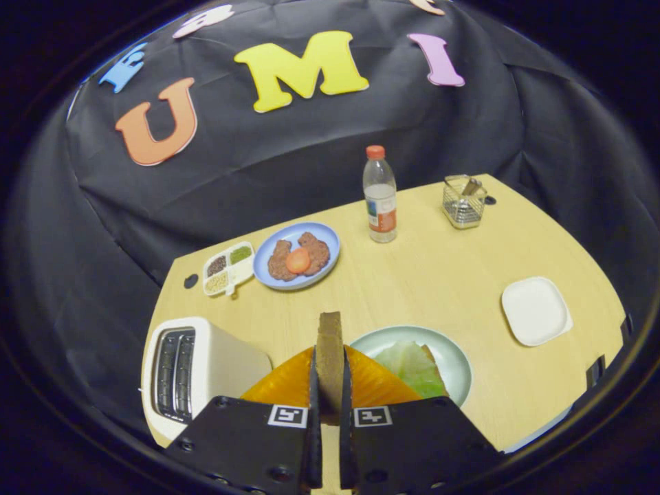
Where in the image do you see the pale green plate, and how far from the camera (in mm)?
(455, 357), 230 mm

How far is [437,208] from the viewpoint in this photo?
1.777 feet

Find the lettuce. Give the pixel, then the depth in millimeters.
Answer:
(412, 364), 226 millimeters

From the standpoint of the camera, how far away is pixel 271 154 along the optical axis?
616 mm

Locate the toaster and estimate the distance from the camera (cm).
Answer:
[190,371], 15.6 cm

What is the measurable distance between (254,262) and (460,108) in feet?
3.04

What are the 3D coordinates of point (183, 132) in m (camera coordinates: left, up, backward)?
(0.465, 0.420, -0.483)

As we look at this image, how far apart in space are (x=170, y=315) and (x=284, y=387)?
0.53 meters

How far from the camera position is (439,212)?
52.8 cm

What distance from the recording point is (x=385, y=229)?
1.501 feet

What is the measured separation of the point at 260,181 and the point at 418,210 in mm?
489

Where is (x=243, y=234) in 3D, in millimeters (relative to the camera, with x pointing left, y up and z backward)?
(311, 56, -757)

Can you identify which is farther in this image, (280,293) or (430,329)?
(280,293)

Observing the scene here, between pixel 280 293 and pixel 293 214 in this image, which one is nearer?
pixel 280 293

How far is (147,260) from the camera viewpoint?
67.8 centimetres

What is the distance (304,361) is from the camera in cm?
11.7

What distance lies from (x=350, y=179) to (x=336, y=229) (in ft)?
0.87

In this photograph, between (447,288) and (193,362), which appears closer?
(193,362)

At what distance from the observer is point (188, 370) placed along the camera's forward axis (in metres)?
0.16

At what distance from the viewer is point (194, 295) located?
0.48 metres
